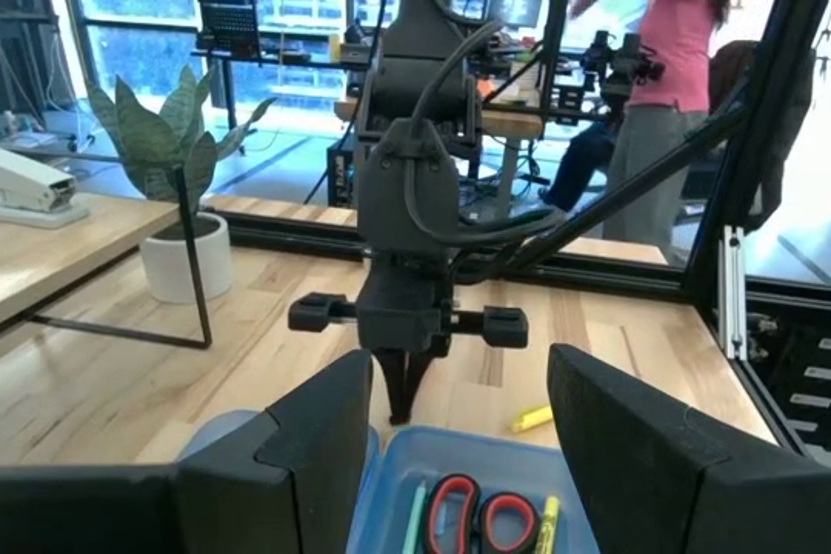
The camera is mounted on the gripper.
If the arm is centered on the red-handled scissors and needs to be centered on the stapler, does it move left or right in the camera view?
left
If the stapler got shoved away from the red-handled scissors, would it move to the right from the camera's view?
no
